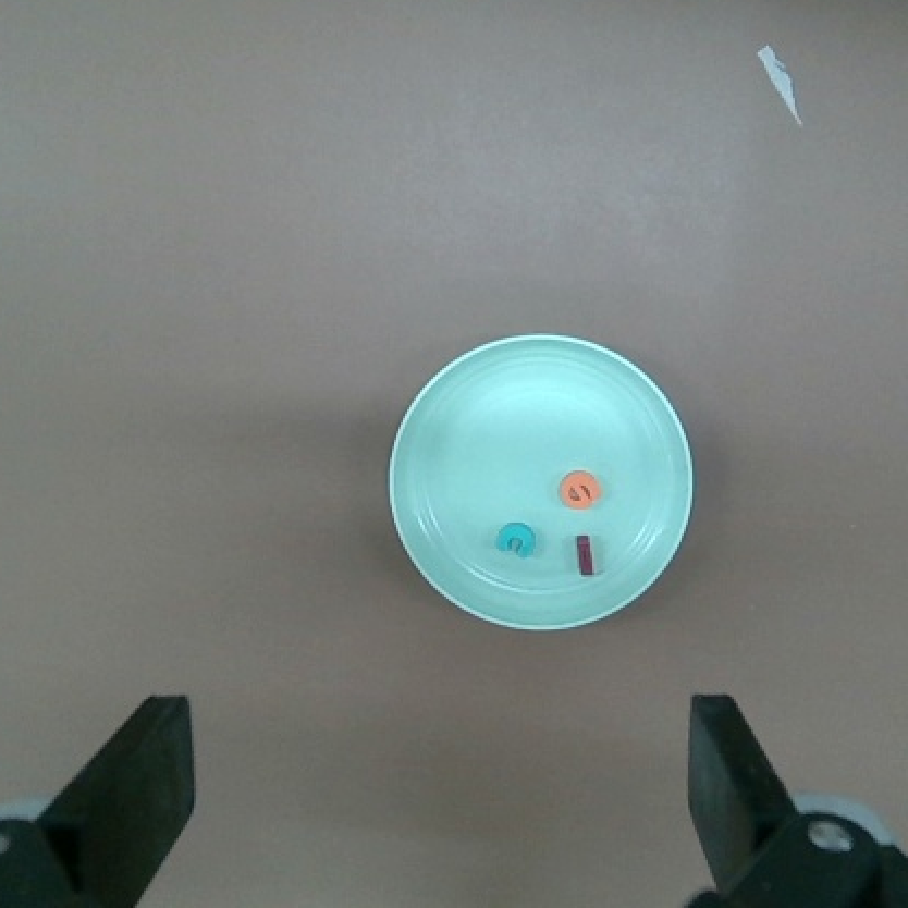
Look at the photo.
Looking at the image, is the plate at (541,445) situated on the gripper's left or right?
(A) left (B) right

B

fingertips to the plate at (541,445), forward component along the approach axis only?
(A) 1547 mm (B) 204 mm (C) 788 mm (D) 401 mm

D

